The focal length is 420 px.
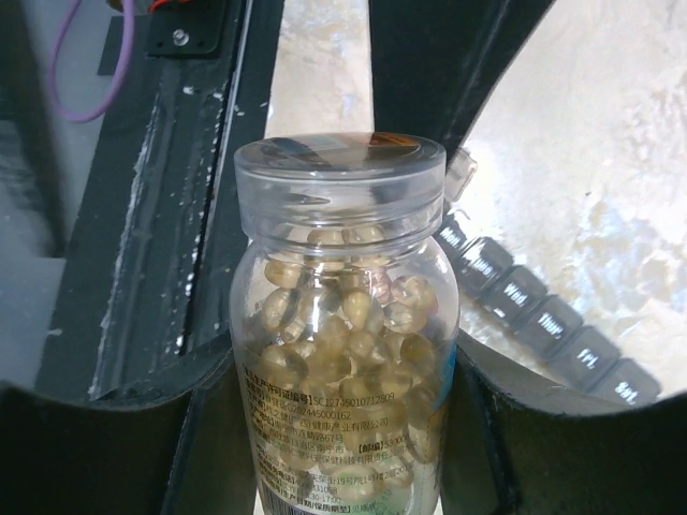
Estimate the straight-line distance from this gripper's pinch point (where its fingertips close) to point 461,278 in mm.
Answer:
152

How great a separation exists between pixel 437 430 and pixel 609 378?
21.2 centimetres

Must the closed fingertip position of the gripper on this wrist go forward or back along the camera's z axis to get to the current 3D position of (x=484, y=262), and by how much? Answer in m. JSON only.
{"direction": "forward", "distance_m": 0.134}

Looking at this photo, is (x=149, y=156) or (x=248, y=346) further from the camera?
(x=149, y=156)

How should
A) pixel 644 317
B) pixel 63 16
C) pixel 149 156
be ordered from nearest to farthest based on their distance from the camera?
pixel 644 317 < pixel 149 156 < pixel 63 16

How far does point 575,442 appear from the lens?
0.164 ft

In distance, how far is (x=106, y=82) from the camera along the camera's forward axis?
1.259 feet

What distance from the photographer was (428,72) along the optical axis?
0.299 feet

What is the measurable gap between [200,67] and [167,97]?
4.0cm

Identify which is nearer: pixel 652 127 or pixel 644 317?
pixel 644 317

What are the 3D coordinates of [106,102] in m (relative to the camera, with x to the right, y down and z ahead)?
(-0.221, -0.146, 0.376)

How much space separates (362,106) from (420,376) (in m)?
0.308

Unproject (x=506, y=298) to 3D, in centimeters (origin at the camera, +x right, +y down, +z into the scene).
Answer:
(10.0, 2.3, 27.5)

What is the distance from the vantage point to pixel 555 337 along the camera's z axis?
265 mm

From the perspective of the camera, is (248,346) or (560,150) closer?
(248,346)

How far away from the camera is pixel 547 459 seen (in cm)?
5.7

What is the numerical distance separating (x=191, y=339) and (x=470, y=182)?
0.245 meters

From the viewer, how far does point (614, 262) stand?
294mm

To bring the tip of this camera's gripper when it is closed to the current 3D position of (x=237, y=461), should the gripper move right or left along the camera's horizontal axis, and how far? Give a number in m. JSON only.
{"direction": "left", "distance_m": 0.025}

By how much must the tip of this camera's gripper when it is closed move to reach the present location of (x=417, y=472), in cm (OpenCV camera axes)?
(1.5, 2.7, -5.8)

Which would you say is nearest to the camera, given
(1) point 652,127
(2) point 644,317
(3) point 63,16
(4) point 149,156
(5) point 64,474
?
(5) point 64,474

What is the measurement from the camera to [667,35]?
331 mm

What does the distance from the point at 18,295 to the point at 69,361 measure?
76 millimetres

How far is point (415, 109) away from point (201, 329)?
0.276 metres

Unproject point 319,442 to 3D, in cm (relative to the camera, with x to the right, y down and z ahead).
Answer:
(-0.6, 3.5, 8.3)

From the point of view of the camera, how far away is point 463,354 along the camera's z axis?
0.100 meters

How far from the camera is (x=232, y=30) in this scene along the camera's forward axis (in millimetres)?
385
